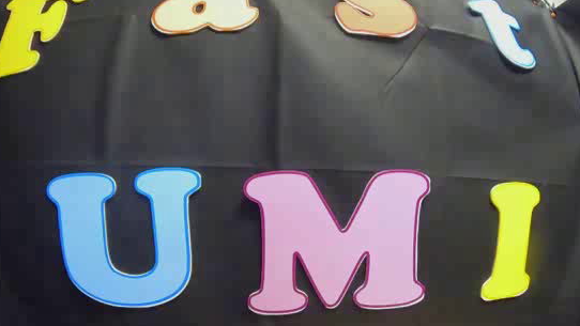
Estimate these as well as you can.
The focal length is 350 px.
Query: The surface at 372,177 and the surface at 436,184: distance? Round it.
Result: 0.14 m
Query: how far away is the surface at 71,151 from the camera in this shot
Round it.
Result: 0.62 m
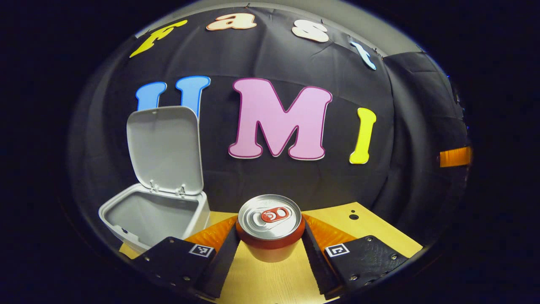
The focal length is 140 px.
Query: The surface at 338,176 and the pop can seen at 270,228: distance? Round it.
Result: 0.56 m
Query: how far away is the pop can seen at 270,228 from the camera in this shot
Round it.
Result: 0.10 m
